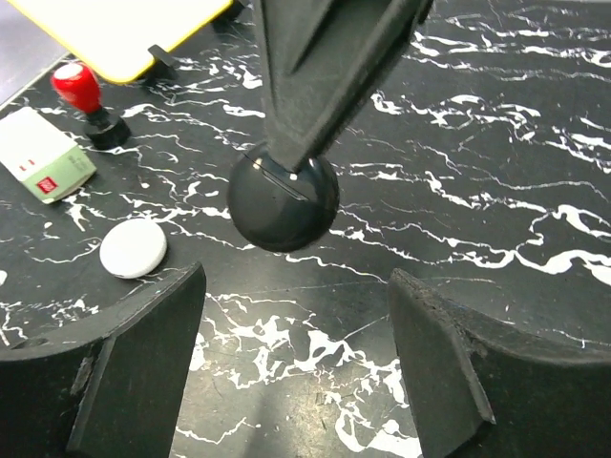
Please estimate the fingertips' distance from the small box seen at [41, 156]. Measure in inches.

My estimate: 11.6 in.

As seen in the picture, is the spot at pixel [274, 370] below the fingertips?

Yes.

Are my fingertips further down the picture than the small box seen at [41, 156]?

Yes.

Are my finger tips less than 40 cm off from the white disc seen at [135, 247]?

yes

